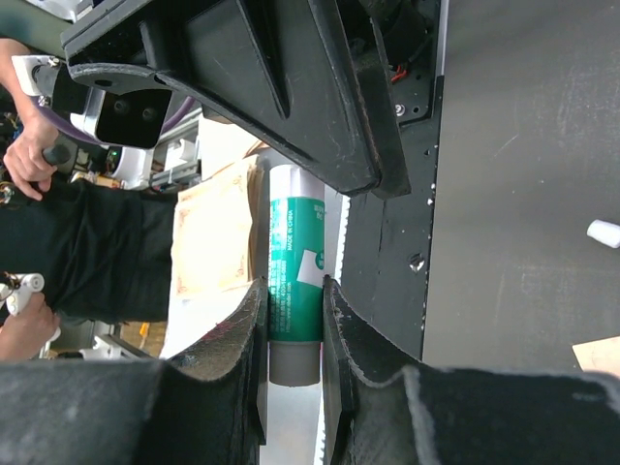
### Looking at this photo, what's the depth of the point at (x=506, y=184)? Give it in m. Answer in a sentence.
The point at (x=506, y=184) appears at a camera distance of 0.352 m.

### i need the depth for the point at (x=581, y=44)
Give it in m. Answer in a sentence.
Seen from the camera, the point at (x=581, y=44) lies at a depth of 0.324 m.

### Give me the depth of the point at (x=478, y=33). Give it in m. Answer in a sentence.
Along the camera's viewing axis, the point at (x=478, y=33) is 0.397 m out.

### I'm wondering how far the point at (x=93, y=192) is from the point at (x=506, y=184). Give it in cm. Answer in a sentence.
The direct distance between the point at (x=506, y=184) and the point at (x=93, y=192) works out to 93.1 cm.

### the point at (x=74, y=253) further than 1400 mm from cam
No.

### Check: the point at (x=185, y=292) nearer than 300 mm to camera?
No.

